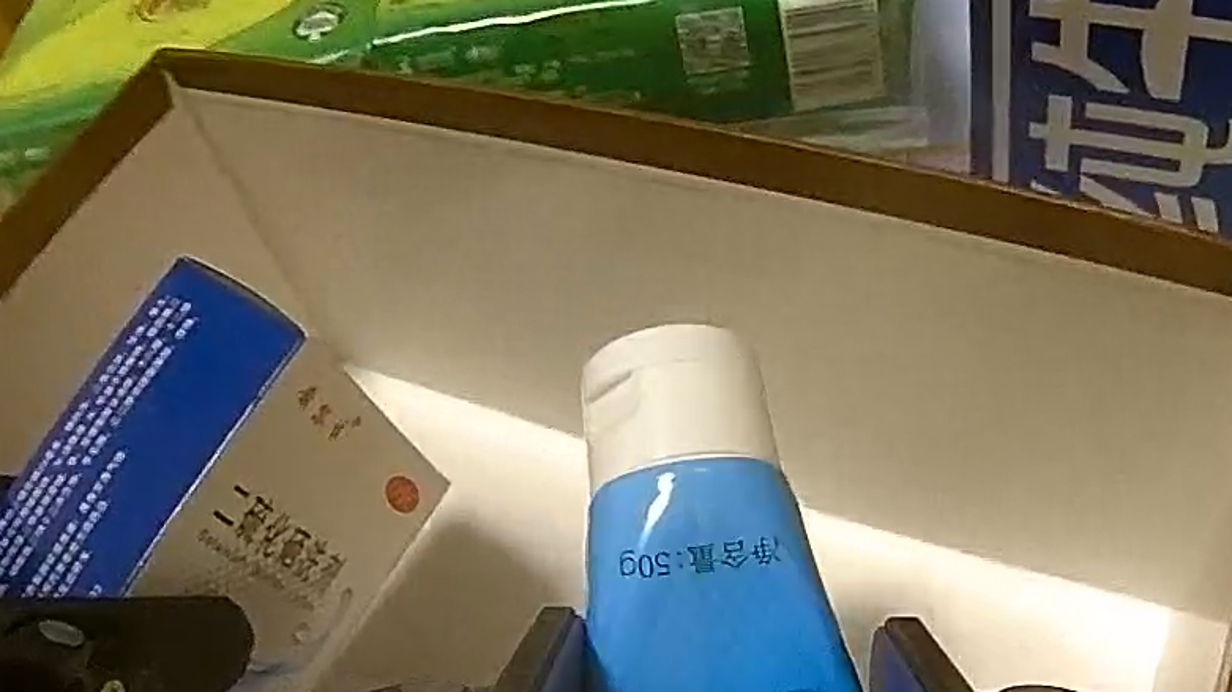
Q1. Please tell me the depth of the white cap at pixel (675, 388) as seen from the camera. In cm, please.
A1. 15.4 cm.

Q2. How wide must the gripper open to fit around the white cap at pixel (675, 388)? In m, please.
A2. 0.024 m.

